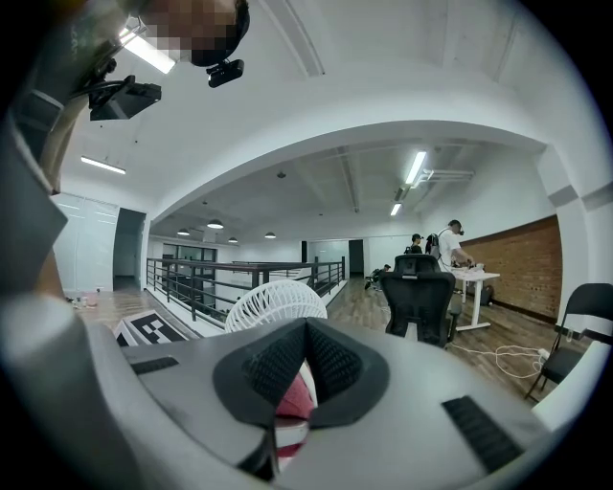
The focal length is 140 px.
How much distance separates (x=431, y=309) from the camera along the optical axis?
688 millimetres

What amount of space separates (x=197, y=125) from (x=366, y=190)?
15.077ft

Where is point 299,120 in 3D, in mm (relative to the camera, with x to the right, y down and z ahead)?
(-69, -1244, 1202)

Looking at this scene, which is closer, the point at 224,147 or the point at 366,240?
the point at 224,147

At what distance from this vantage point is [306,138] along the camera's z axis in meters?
1.13

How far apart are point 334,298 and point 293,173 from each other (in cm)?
337.7

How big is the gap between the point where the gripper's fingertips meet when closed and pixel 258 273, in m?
1.23

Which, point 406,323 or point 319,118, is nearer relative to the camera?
point 406,323

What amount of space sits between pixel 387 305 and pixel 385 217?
135.67 inches

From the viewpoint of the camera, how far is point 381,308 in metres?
2.56

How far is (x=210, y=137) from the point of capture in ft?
5.99

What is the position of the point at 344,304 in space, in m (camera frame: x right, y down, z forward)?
(0.846, 1.387, 2.979)

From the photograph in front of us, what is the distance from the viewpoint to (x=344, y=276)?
5.22 meters

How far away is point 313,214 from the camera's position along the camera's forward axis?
5.76 meters

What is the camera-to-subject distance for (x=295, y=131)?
1196 millimetres

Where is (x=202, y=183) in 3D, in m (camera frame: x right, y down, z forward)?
(-1.542, -0.882, 1.785)

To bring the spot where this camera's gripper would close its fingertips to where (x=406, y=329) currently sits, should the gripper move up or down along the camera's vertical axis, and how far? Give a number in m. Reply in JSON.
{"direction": "down", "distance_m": 0.549}

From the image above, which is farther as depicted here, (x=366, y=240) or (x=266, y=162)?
(x=366, y=240)

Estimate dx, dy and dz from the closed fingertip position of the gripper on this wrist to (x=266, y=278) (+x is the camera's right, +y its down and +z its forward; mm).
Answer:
(-379, 308, 1253)

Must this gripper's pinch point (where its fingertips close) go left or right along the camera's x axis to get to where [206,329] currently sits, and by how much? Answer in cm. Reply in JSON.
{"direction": "left", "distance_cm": 131.7}

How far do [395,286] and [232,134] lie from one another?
2.62m

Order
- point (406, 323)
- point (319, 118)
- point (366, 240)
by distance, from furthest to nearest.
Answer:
point (366, 240) → point (319, 118) → point (406, 323)

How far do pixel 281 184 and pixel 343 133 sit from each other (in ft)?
10.51

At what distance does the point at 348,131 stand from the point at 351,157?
86.15 inches

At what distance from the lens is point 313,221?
5717mm

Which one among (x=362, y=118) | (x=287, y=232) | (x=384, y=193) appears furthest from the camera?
(x=287, y=232)

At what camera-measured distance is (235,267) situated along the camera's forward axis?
1.34m
